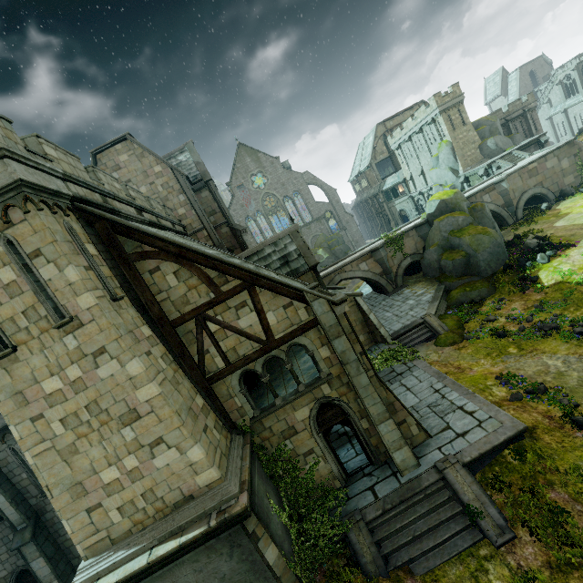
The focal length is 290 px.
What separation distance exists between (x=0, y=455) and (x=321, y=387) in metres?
13.5

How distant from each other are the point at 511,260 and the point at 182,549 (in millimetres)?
25851

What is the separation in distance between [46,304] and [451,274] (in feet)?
86.6

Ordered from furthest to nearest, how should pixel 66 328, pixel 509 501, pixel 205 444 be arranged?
pixel 509 501, pixel 205 444, pixel 66 328

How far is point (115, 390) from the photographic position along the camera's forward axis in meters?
7.85

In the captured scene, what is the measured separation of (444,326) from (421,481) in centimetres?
1231

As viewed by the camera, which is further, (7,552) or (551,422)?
(7,552)

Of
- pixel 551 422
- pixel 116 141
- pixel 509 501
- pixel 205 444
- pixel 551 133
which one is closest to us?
pixel 205 444

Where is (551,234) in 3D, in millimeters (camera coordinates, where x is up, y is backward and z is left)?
(4520, -23141, -20646)

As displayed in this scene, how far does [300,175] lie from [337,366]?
181 ft

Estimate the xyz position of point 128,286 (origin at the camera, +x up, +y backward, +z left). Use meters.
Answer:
(0.17, -9.81, 5.47)

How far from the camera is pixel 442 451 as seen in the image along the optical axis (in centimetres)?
1084

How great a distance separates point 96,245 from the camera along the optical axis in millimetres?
9172

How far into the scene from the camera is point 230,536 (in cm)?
798

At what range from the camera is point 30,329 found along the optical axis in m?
7.55

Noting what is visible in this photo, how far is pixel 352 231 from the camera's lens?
203 ft

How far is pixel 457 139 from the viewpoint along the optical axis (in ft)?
130

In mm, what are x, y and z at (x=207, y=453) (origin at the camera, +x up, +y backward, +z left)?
(-4602, -8297, 2398)

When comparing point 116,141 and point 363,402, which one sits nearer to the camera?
point 363,402

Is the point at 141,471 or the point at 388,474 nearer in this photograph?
the point at 141,471

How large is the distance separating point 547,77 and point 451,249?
247 feet

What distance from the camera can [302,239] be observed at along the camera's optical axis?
21.2m

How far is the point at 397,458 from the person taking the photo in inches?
423
